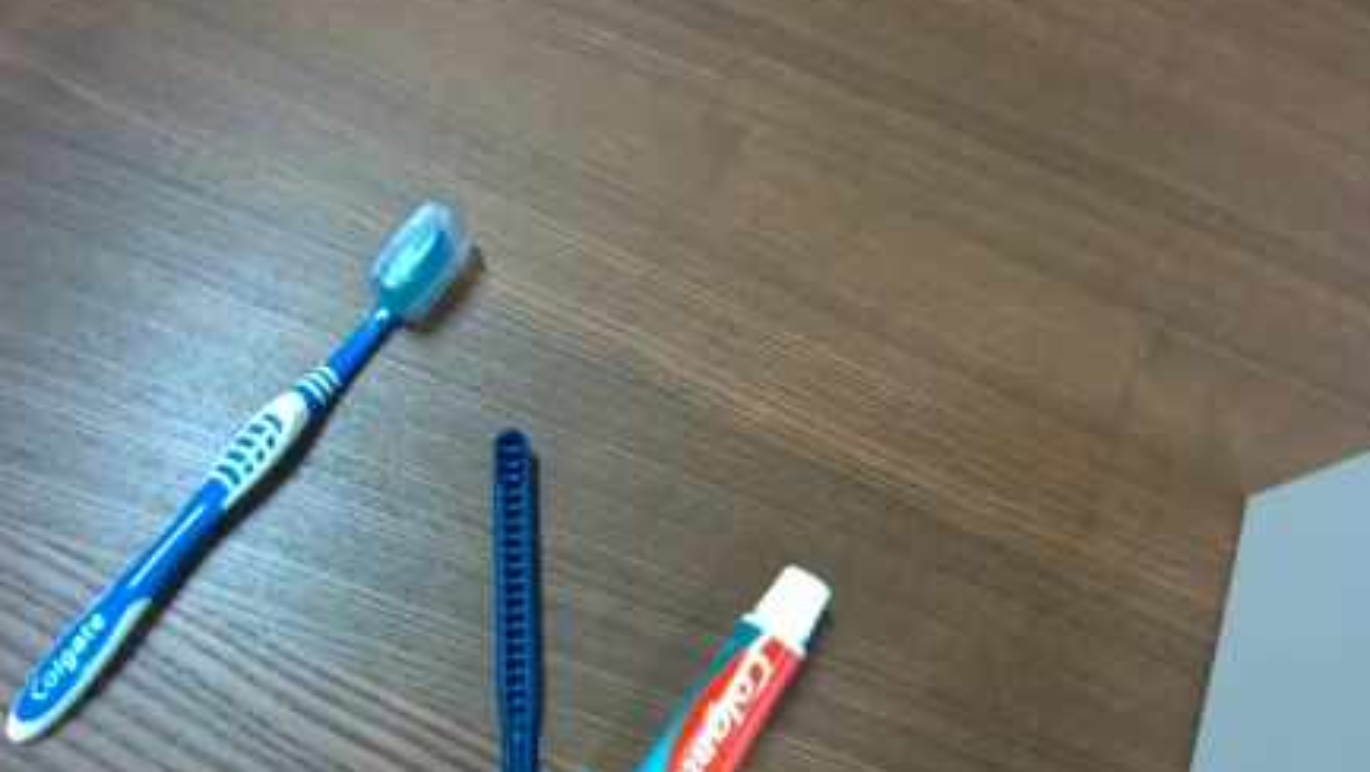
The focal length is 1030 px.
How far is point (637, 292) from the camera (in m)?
0.34
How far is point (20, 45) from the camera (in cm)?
32.2
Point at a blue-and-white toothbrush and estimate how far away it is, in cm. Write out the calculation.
Pixel: (422, 261)
Edges: (26, 739), (457, 217)
Span in the image = sqrt((457 - 26)^2 + (739 - 217)^2) = 677 px
True span: about 18.7 cm
Distance = focal length * true span / span in the image = 1030 * 18.7 / 677 = 28.5 cm
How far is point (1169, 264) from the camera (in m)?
0.38
